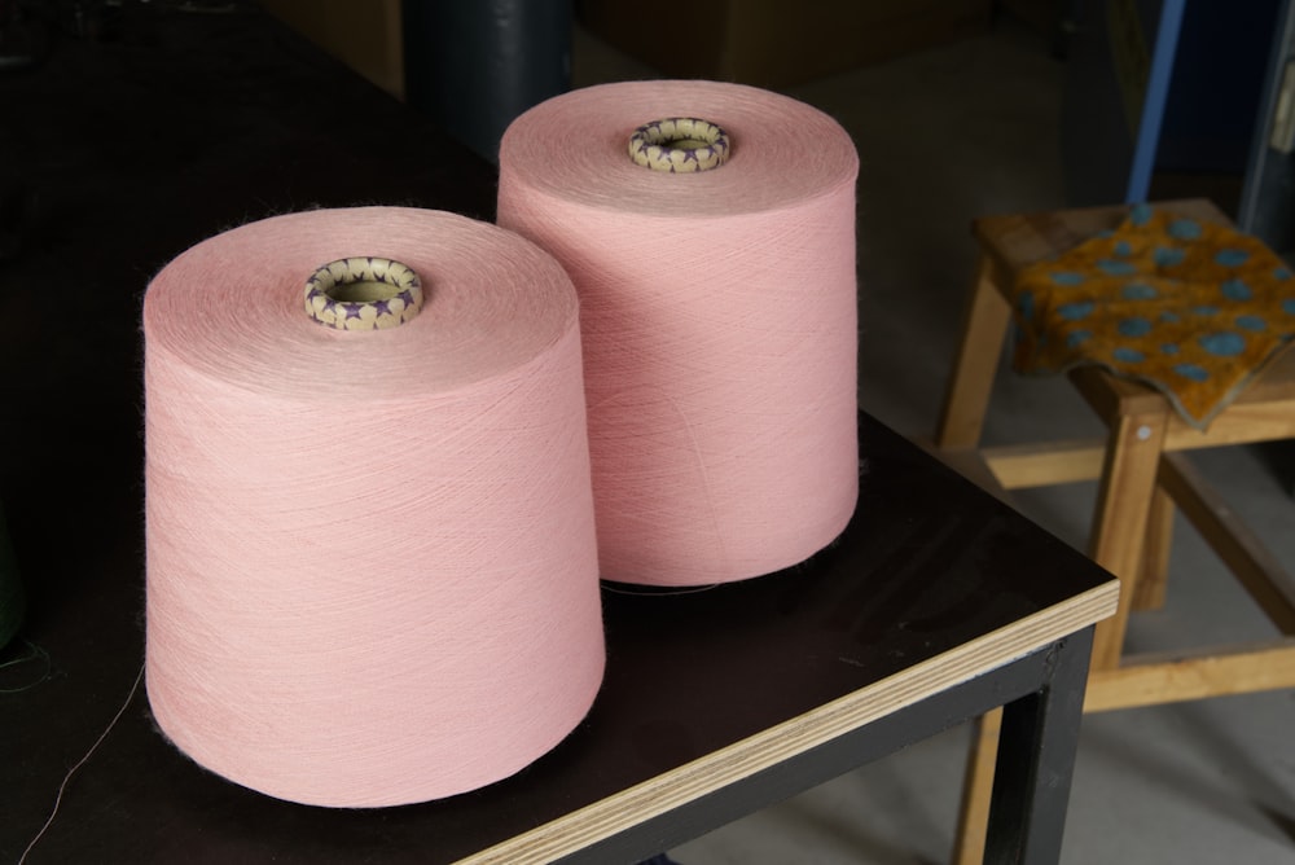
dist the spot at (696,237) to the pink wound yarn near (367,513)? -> Approximately 194 millimetres.
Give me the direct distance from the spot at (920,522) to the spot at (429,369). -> Estimated: 341 millimetres.
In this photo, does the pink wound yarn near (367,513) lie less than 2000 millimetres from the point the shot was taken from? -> yes
